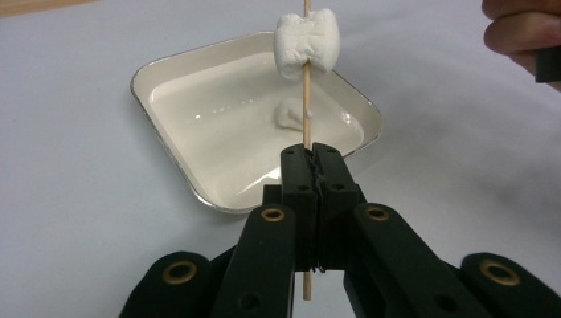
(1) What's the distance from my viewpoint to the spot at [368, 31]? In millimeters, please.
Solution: 328 millimeters
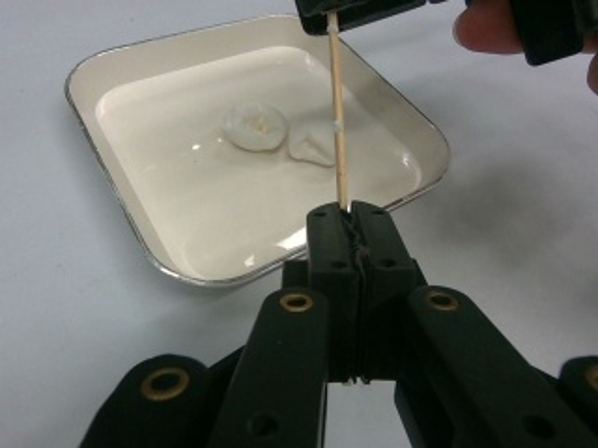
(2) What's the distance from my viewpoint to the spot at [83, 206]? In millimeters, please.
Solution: 177 millimeters
